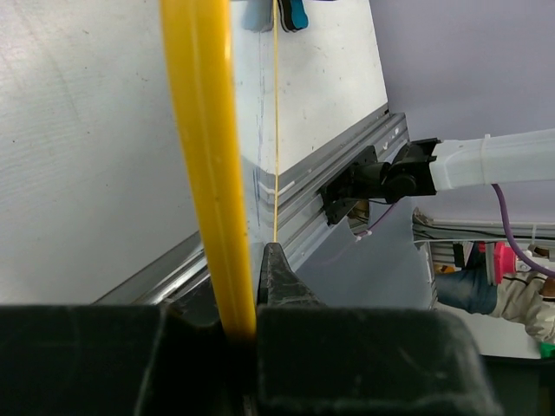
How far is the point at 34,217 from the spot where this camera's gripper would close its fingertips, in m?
0.197

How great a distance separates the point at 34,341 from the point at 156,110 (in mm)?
320

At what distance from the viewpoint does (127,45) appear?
299 mm

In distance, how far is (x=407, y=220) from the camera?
2.697 feet

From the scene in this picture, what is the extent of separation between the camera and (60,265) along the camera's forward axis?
26.2 cm

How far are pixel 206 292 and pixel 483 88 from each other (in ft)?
2.532

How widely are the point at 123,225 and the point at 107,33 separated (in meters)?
0.165

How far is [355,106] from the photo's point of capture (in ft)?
2.035

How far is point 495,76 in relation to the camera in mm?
646

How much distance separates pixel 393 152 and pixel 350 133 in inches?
7.43

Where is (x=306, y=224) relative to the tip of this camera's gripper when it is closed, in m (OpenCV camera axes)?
(0.058, 0.004, 0.360)

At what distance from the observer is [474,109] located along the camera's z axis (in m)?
0.695

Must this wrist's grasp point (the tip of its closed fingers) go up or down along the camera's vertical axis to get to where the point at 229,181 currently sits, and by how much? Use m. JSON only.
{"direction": "up", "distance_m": 0.021}

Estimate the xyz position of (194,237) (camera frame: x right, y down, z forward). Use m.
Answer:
(-0.080, 0.027, 0.359)

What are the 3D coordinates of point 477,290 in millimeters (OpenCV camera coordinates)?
(1017, 392, 1660)

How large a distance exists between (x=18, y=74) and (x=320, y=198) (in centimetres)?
40.2

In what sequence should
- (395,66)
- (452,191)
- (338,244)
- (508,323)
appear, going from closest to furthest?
(338,244) < (395,66) < (452,191) < (508,323)

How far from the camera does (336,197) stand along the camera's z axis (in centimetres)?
55.9

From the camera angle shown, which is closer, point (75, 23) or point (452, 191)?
point (75, 23)

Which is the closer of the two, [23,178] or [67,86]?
[23,178]

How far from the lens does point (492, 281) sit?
4.694 feet

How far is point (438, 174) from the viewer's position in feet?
1.556

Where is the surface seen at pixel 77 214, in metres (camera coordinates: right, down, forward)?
(-0.155, 0.003, 0.271)

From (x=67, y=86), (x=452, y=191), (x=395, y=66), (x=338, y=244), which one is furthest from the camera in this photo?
(x=452, y=191)

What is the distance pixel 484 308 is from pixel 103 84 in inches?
77.26

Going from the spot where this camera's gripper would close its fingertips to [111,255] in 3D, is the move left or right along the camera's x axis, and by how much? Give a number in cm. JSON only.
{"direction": "left", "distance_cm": 13.2}

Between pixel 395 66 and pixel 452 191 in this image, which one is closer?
pixel 395 66
